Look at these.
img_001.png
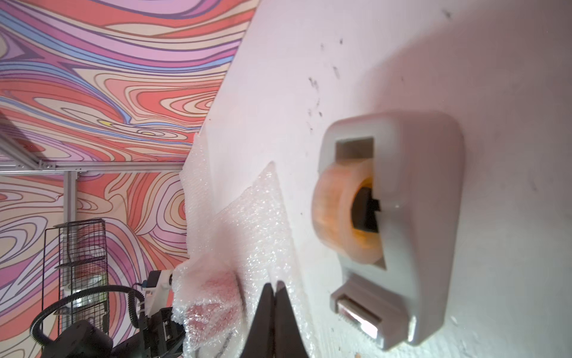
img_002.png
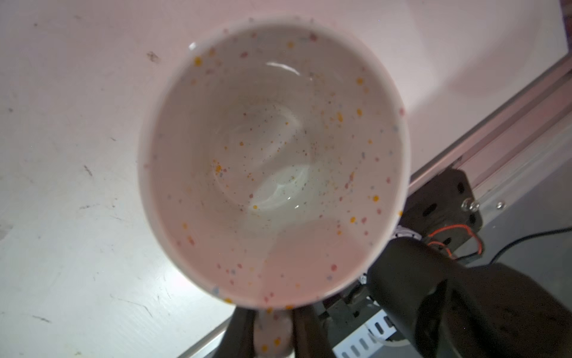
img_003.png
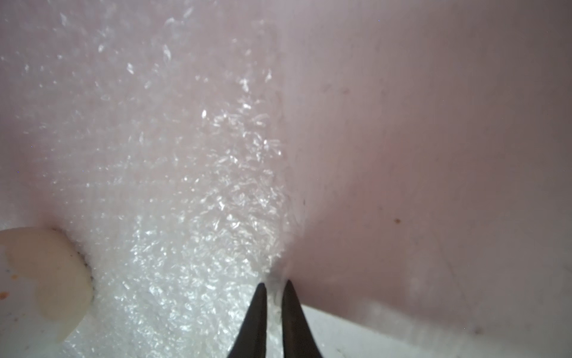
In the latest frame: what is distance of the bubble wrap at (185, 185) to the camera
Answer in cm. 10.0 cm.
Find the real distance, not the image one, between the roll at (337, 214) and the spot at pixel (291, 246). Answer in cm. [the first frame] 14.8 cm.
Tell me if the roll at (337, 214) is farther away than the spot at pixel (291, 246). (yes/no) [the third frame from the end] No.
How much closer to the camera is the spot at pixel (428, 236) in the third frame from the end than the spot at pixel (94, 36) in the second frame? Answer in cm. 3.3 cm.
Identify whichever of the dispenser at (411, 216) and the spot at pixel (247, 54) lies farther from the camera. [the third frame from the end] The spot at pixel (247, 54).
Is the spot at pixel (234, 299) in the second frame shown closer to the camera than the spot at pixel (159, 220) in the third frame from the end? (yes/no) Yes.
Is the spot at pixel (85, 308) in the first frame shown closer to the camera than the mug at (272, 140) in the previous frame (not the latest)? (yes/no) No.
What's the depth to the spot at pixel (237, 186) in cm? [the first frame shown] 36.7 cm.
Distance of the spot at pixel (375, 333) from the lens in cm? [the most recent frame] 8.6 cm.
